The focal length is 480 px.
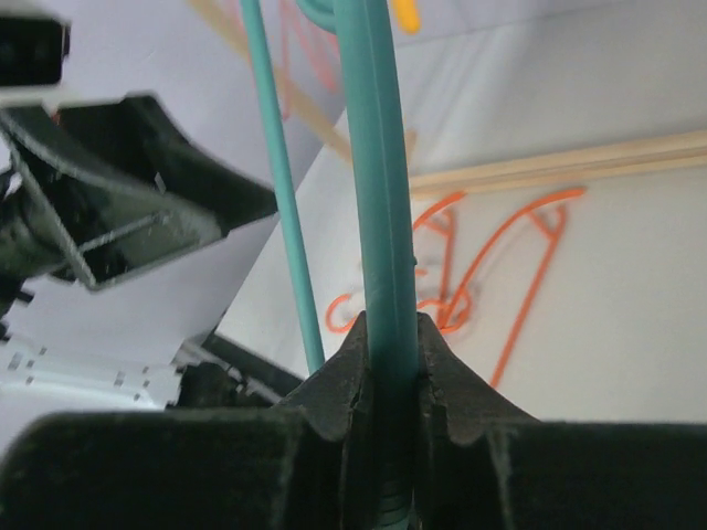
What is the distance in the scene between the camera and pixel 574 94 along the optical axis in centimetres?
64.5

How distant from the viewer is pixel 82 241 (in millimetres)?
261

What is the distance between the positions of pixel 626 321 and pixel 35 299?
33.44 inches

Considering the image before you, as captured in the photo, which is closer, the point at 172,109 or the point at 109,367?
the point at 109,367

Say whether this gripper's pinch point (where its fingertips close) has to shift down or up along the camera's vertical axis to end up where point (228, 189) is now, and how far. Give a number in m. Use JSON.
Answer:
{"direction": "up", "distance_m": 0.062}

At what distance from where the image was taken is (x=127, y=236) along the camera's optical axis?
0.26 metres

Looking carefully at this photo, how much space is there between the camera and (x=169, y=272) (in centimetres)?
92.8

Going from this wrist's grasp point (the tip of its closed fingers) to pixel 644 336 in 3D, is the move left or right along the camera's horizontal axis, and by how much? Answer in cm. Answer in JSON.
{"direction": "right", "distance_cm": 27.3}

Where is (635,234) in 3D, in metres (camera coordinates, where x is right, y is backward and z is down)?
(0.311, -0.495, -0.034)

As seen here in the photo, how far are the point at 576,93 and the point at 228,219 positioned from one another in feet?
1.86

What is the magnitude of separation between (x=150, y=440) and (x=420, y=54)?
3.368 ft

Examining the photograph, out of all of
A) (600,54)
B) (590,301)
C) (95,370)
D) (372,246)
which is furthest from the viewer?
(600,54)

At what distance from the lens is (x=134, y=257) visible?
26.3 cm

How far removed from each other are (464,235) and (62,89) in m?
0.48

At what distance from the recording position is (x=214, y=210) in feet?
0.98

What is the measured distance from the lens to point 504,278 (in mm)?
576

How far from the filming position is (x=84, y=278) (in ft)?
0.86

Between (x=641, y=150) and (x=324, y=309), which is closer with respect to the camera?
(x=641, y=150)

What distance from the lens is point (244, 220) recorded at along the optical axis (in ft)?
0.96

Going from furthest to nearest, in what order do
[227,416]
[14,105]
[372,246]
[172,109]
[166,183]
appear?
1. [172,109]
2. [166,183]
3. [14,105]
4. [372,246]
5. [227,416]

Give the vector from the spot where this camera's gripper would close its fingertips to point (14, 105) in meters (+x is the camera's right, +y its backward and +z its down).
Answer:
(-0.182, -0.105, -0.097)

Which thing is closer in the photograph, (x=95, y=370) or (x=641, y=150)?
(x=641, y=150)

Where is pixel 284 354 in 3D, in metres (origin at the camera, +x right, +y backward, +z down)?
(-0.107, -0.764, 0.142)

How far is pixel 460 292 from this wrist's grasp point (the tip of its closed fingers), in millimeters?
470

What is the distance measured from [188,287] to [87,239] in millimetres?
722

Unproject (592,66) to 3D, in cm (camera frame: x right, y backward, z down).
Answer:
(34.3, -64.9, -28.5)

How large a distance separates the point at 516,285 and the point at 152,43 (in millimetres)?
727
